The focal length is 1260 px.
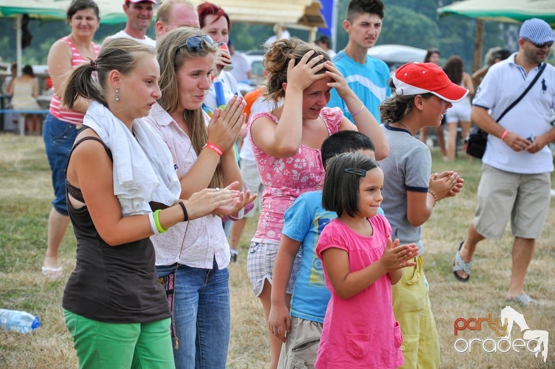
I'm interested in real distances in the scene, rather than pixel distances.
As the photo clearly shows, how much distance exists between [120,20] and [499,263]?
1916 cm

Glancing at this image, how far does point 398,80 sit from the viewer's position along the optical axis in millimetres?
6244

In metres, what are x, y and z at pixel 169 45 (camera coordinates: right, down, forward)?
(-0.44, -0.56, 5.09)

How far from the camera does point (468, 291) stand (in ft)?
35.8

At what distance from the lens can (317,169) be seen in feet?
18.9

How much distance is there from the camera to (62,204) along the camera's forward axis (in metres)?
10.3

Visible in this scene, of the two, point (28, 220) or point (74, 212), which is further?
point (28, 220)

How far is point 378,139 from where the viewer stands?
5.78 meters

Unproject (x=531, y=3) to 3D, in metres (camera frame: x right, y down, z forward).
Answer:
(4.49, -3.20, 22.27)

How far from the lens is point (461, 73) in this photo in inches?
987

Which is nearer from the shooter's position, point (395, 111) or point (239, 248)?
point (395, 111)

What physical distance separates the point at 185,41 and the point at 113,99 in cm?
69

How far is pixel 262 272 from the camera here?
589cm

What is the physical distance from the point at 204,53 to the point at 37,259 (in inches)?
276

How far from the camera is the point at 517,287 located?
10390 mm

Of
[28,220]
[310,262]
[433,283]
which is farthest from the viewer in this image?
[28,220]

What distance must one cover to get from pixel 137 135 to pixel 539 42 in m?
6.09

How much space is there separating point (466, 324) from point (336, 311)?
4314mm

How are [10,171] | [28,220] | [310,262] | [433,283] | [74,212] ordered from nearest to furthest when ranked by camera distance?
[74,212], [310,262], [433,283], [28,220], [10,171]

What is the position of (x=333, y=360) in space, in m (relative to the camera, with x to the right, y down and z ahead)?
(0.22, 0.68, 4.86)

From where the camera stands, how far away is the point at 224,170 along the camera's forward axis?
535 cm

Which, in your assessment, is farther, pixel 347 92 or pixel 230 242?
pixel 230 242

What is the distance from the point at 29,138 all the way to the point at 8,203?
14.3 m
